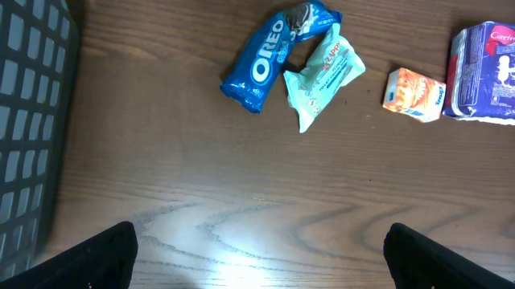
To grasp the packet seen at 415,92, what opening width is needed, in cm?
5.4 cm
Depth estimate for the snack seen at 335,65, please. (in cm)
31.3 cm
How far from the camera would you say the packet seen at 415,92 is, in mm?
344 mm
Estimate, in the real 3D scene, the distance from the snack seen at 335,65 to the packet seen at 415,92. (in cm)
12.3 cm
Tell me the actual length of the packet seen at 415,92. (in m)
0.078 m
